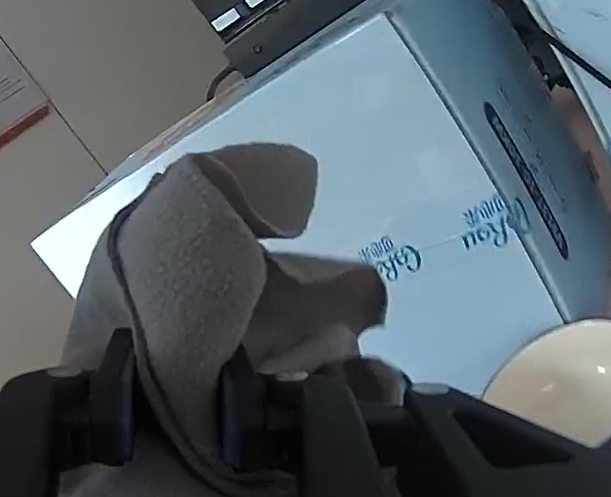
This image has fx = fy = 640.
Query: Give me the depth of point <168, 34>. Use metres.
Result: 2.858 metres.
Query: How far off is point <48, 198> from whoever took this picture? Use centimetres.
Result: 211.7 centimetres.
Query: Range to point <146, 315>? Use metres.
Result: 0.103 metres.
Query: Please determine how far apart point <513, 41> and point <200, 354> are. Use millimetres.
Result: 355 millimetres.
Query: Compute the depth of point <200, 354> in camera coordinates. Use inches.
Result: 4.0 inches.
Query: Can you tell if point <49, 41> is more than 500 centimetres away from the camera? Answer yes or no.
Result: No.
